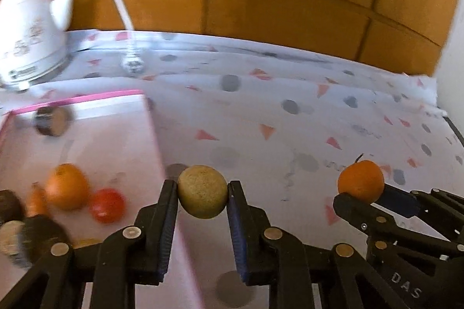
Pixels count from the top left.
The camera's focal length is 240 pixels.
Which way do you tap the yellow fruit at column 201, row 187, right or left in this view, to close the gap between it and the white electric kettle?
Left.
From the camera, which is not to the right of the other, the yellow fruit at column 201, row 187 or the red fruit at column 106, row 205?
The red fruit.
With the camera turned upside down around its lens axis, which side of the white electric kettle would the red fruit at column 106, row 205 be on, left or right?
Left.
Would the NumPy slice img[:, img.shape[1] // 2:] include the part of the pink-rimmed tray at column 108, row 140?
No.
